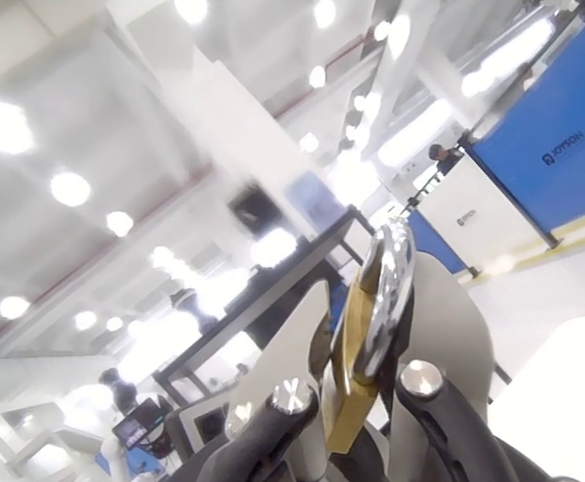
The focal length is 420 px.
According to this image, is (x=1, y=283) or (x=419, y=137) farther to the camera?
(x=419, y=137)

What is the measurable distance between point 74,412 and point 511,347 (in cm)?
568.9

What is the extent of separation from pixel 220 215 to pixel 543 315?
4.053m

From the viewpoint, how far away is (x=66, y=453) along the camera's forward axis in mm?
5337

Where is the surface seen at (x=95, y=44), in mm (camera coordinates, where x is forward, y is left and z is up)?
(3081, 1282, 1281)

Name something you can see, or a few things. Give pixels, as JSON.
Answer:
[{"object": "lock", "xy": [347, 380]}, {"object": "bright chrome shackle", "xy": [393, 283]}]

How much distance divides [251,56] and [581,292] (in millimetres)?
3246

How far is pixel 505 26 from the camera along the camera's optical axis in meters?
5.237

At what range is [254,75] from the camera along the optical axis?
4.070 m

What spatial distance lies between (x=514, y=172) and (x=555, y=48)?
990mm

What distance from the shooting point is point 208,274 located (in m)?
6.029

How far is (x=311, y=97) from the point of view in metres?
4.763

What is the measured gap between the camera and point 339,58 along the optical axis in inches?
180.15

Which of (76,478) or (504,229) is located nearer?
(504,229)

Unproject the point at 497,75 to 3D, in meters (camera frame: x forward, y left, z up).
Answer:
(5.037, -2.536, 2.108)

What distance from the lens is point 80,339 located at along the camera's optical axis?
5.921 m

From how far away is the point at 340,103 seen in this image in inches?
203.28

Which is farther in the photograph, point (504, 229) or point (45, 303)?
point (45, 303)
